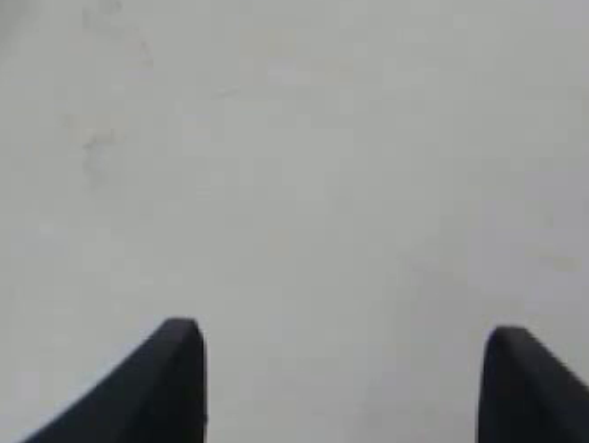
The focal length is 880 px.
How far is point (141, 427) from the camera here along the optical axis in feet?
0.291

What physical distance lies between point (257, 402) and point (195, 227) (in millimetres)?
65

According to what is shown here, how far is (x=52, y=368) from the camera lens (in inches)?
11.75

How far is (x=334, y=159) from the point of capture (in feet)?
1.086

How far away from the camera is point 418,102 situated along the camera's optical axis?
342mm

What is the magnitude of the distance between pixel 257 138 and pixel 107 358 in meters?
0.096

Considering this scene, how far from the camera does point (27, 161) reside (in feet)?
1.055

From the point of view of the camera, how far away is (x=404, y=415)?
11.88 inches

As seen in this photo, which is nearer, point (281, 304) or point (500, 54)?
point (281, 304)

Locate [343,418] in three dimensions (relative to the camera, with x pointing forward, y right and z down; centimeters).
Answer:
(30.0, 1.7, 6.6)

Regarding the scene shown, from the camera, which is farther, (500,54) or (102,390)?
(500,54)

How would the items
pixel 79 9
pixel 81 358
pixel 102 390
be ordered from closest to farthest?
1. pixel 102 390
2. pixel 81 358
3. pixel 79 9

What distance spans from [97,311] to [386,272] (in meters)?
0.102

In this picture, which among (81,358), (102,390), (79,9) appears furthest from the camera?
(79,9)

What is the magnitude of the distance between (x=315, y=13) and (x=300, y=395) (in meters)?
0.152

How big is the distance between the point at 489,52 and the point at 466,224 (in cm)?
7.6

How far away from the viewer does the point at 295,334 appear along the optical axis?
1.011 ft

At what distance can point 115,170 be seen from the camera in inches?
12.72

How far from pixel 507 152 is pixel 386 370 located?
0.322 feet

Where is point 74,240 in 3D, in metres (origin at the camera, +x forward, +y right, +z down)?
(0.314, -0.077, 0.006)

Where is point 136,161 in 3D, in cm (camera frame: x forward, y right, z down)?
(32.5, -5.8, -2.2)

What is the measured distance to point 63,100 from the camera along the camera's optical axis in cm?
33.1

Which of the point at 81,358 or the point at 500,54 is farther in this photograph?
the point at 500,54
